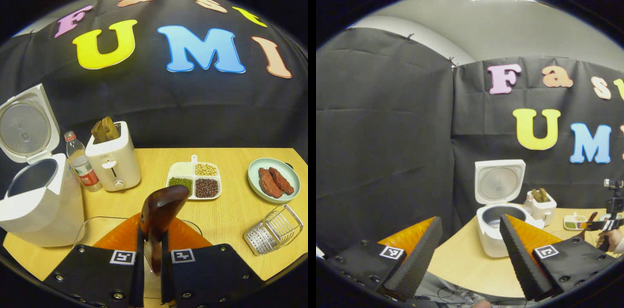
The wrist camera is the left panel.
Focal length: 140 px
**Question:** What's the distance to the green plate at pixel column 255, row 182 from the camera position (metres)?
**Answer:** 0.332

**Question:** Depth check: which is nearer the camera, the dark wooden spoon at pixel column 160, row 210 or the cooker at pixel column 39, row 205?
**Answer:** dark wooden spoon

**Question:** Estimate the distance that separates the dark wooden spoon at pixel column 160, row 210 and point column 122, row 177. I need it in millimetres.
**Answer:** 316

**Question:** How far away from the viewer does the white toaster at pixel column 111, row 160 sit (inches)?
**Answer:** 13.3

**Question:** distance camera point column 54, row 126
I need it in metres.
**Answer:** 0.314

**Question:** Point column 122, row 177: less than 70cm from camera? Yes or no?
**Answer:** Yes

